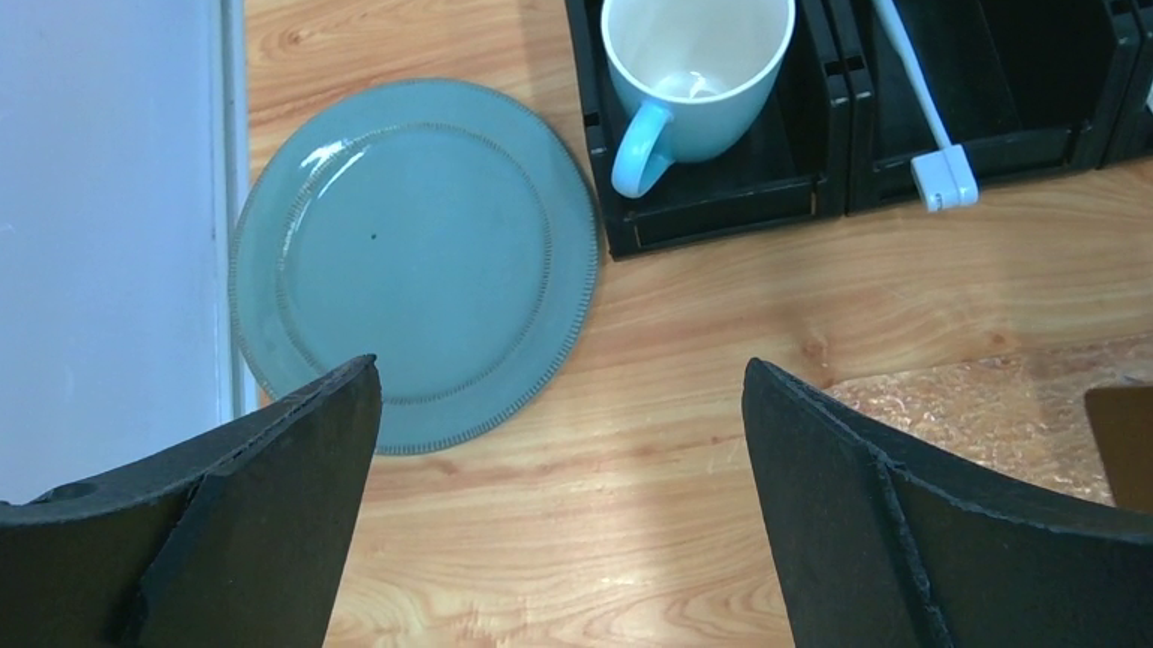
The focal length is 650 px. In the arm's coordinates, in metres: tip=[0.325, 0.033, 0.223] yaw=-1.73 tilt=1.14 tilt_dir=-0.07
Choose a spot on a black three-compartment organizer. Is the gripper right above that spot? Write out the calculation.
Black three-compartment organizer: at (1027, 5)
Where the gripper would land: (633, 419)
Error right in the picture ≈ 0.207 m
Error up in the picture ≈ 0.205 m
Picture right, in the arm's axes = (cos(yaw), sin(yaw)) = (cos(-1.73), sin(-1.73)) = (-0.159, -0.987)
Picture up, in the arm's axes = (-sin(yaw), cos(yaw)) = (0.987, -0.159)
Move = error right * picture right + error up * picture up = 0.207 * (-0.159, -0.987) + 0.205 * (0.987, -0.159) = (0.169, -0.237) m
Goal = tip + move = (0.325, 0.033) + (0.169, -0.237) = (0.494, -0.204) m
Length of the move = sqrt(0.169^2 + (-0.237)^2) = 0.291 m
Lined up (within 0.02 m)? 0.291 >= 0.02, so no
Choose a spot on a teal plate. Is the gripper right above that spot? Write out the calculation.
Teal plate: at (415, 250)
Where the gripper would land: (633, 419)
Error right in the picture ≈ -0.127 m
Error up in the picture ≈ 0.097 m
Picture right, in the arm's axes = (cos(yaw), sin(yaw)) = (cos(-1.73), sin(-1.73)) = (-0.159, -0.987)
Picture up, in the arm's axes = (-sin(yaw), cos(yaw)) = (0.987, -0.159)
Move = error right * picture right + error up * picture up = -0.127 * (-0.159, -0.987) + 0.097 * (0.987, -0.159) = (0.116, 0.110) m
Goal = tip + move = (0.325, 0.033) + (0.116, 0.110) = (0.441, 0.143) m
Length of the move = sqrt(0.116^2 + 0.110^2) = 0.160 m
Lined up (within 0.02 m)? 0.160 >= 0.02, so no
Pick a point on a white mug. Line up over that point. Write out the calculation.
White mug: at (701, 3)
Where the gripper would land: (633, 419)
Error right in the picture ≈ 0.042 m
Error up in the picture ≈ 0.196 m
Picture right, in the arm's axes = (cos(yaw), sin(yaw)) = (cos(-1.73), sin(-1.73)) = (-0.159, -0.987)
Picture up, in the arm's axes = (-sin(yaw), cos(yaw)) = (0.987, -0.159)
Move = error right * picture right + error up * picture up = 0.042 * (-0.159, -0.987) + 0.196 * (0.987, -0.159) = (0.187, -0.073) m
Goal = tip + move = (0.325, 0.033) + (0.187, -0.073) = (0.512, -0.040) m
Length of the move = sqrt(0.187^2 + (-0.073)^2) = 0.201 m
Lined up before the move (within 0.02 m)? 0.201 >= 0.02, so no
